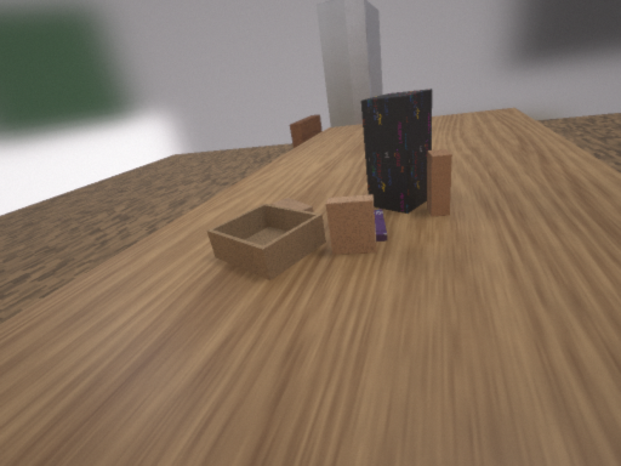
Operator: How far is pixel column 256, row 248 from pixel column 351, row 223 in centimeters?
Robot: 11
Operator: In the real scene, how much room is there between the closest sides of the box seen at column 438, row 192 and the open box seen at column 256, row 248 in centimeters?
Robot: 15
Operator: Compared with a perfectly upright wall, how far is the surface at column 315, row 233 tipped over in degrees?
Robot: 0
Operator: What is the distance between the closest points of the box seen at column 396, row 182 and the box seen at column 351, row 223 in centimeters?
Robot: 10
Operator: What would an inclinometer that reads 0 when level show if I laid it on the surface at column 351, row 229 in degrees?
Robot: 90
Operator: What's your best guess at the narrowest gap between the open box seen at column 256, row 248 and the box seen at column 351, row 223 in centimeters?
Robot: 2
